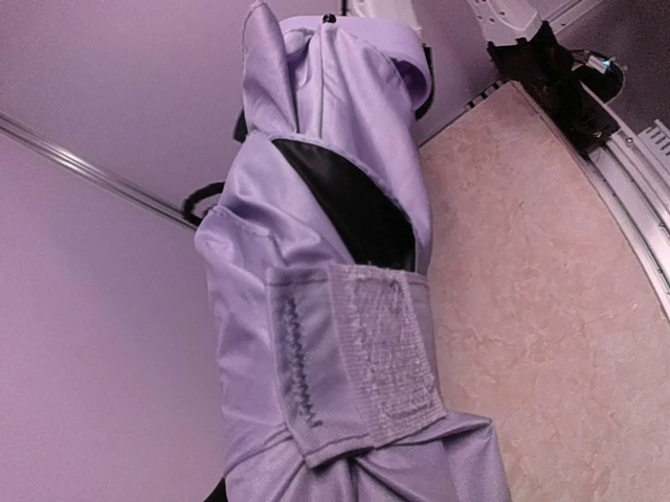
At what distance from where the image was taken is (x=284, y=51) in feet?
0.266

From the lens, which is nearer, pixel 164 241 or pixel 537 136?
pixel 537 136

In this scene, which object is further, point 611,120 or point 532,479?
point 611,120

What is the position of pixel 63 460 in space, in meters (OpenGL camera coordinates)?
(-0.449, -0.344, -0.422)

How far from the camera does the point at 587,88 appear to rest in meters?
0.416

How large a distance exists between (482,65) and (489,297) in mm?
459

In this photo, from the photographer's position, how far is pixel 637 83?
0.346 meters

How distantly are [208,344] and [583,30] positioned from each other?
0.951 metres

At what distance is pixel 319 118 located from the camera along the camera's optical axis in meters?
0.072

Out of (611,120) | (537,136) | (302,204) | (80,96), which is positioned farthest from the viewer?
(80,96)

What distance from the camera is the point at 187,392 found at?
2.180ft

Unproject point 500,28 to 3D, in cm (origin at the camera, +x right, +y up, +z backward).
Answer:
(18.6, 25.2, -33.7)

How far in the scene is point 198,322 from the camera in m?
0.769

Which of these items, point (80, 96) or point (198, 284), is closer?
point (80, 96)

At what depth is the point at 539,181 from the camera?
43.6 centimetres

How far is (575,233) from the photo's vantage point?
1.215 ft

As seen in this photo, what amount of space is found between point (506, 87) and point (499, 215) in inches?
10.15

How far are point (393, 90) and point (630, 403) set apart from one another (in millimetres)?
359

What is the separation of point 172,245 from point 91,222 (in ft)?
0.668

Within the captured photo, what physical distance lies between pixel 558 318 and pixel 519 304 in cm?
5.3

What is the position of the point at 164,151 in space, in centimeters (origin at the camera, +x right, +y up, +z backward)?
(-37.7, 22.2, -73.7)

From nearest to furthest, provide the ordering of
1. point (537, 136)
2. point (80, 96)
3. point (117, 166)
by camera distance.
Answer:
point (537, 136), point (80, 96), point (117, 166)

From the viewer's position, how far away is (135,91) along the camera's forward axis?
614mm
